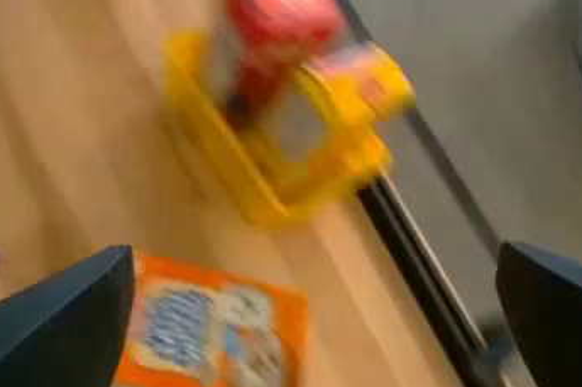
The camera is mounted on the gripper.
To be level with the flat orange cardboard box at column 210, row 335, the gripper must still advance 0.16 m.
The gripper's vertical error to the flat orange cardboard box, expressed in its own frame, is 0.14 m down.
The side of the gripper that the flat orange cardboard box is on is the left.
